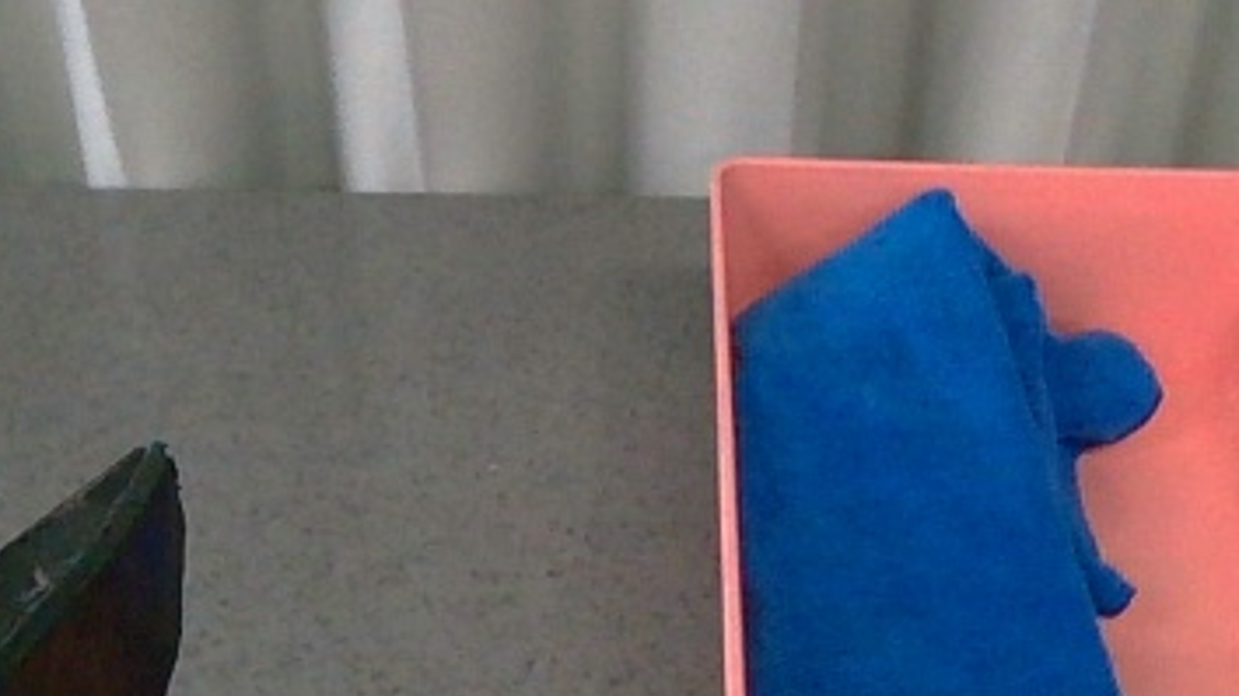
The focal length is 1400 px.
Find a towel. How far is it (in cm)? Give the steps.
Pixel: (932, 533)
Edges: (735, 517), (1098, 546)
Size in the image = sqrt((1098 - 735)**2 + (546 - 517)**2) = 364 px
Actual size ~ 11.4 cm
Depth = focal length * actual size / size in the image = 1400 * 11.4 / 364 = 43.8 cm
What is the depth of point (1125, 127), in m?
0.726
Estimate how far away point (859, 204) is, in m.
0.556
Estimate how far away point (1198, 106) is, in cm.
74.0
